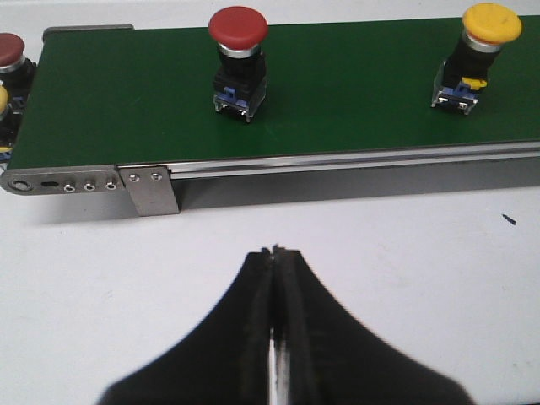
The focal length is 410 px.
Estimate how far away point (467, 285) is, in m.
0.329
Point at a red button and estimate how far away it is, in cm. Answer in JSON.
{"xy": [239, 27], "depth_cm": 26.8}
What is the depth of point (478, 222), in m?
0.360
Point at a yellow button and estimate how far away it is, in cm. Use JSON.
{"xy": [492, 23], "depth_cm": 27.4}
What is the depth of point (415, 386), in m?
0.058
